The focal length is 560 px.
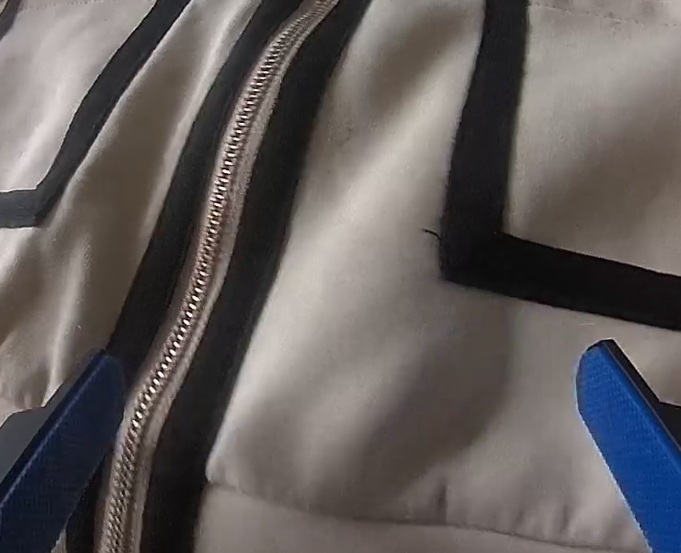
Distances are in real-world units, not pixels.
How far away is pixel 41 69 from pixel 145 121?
0.258 feet

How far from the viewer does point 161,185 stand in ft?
0.54

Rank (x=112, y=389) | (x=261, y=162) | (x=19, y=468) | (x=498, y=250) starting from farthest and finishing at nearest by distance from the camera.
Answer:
(x=261, y=162) → (x=498, y=250) → (x=112, y=389) → (x=19, y=468)

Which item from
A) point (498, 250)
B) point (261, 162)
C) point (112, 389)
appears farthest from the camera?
point (261, 162)

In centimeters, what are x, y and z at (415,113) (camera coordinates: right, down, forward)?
(2.1, -4.5, 15.1)

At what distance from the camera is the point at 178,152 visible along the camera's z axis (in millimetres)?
166

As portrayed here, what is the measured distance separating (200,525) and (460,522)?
0.201 ft

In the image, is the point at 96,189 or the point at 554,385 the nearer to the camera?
the point at 554,385

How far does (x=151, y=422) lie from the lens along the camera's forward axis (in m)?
0.13

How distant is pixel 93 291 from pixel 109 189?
33mm

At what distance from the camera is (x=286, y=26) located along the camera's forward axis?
0.18 m

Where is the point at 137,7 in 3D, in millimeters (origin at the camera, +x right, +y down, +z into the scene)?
(-85, -109, 202)

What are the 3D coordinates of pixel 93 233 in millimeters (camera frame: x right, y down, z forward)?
(-74, -11, 156)

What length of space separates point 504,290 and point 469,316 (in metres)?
0.01

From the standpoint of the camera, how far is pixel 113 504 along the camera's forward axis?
0.13 m

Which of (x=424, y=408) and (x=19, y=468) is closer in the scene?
(x=19, y=468)

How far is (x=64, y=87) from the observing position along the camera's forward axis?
0.622ft

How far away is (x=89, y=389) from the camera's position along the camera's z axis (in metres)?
0.10

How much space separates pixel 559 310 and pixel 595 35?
9.4 centimetres

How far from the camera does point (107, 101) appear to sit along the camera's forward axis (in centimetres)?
17.5

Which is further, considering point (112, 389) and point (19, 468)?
point (112, 389)

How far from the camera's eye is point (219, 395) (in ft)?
0.44

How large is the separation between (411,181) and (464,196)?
1.4 centimetres
